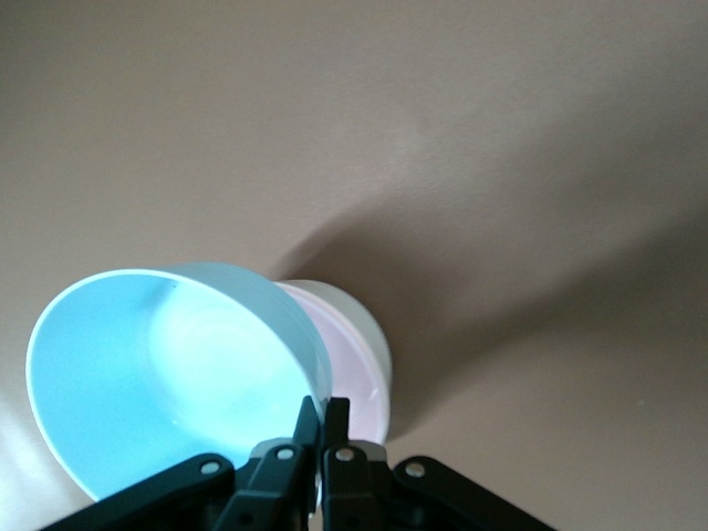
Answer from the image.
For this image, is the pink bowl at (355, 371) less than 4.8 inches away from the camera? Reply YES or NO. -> NO
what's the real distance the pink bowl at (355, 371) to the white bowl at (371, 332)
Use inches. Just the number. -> 0.9
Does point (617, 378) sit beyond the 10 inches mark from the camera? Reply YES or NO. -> NO
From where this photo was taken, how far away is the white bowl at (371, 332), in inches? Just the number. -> 9.1
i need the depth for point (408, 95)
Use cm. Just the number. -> 21.4
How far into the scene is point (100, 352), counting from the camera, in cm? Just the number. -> 16.4
